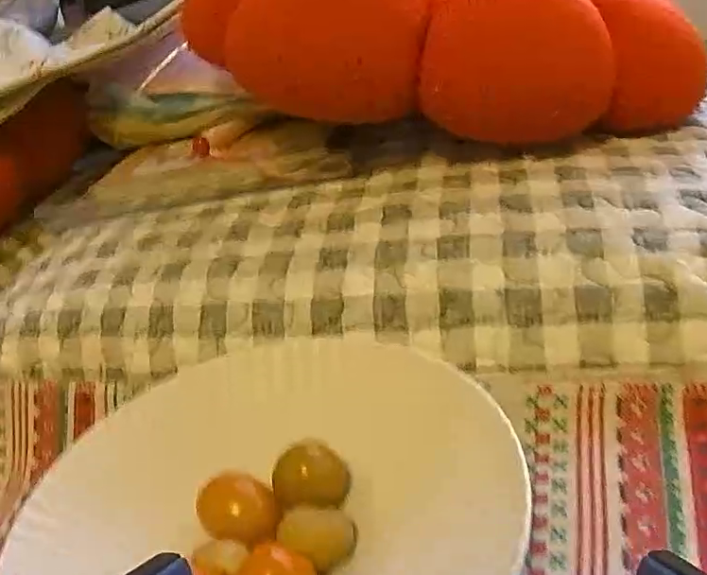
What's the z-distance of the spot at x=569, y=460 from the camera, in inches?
~10.7 in
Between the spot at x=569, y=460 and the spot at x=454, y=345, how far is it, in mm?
~73 mm
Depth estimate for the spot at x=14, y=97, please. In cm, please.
~50.1 cm
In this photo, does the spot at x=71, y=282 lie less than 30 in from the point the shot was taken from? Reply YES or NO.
YES
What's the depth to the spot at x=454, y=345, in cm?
~30.9 cm
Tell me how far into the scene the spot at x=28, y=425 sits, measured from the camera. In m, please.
~0.369 m
